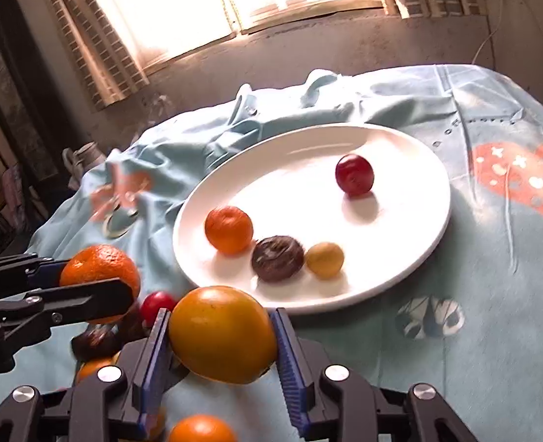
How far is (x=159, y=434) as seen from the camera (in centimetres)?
14.8

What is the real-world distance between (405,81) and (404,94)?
2.37 inches

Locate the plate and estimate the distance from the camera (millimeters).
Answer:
(424, 234), 194 millimeters

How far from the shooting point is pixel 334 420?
6.3cm

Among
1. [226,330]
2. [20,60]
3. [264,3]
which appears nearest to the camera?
[226,330]

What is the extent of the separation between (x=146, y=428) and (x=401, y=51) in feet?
3.757

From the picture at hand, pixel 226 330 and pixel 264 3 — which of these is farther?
pixel 264 3

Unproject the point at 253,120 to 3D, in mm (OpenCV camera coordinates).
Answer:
(-23, -153, 440)

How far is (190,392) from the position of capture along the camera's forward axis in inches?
7.02

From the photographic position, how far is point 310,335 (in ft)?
0.614

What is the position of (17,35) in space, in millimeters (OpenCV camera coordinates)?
(-1293, -1060, 940)

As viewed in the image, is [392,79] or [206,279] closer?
[206,279]

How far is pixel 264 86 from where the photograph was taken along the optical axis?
1092 millimetres

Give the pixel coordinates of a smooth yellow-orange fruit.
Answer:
(224, 333)

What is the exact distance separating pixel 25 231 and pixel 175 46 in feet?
5.125

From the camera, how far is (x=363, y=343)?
0.561 ft

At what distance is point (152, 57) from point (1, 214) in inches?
100.83

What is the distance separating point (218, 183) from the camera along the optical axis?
342 mm

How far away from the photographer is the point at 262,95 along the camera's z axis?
2.025 feet
